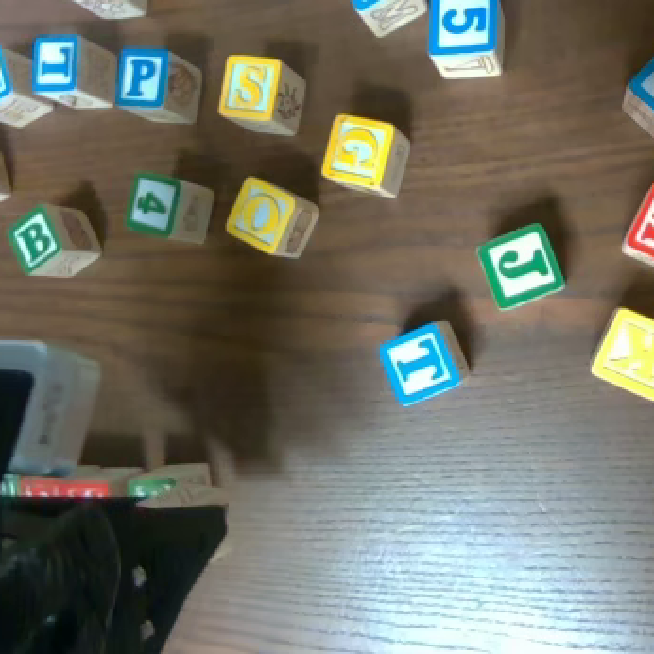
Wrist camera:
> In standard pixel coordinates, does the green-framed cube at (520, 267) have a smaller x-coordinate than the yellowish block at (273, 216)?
No
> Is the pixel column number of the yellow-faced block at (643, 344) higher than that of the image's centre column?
Yes
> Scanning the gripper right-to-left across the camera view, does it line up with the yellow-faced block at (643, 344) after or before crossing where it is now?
Before
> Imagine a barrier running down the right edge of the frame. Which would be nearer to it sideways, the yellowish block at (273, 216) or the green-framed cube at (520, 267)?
The green-framed cube
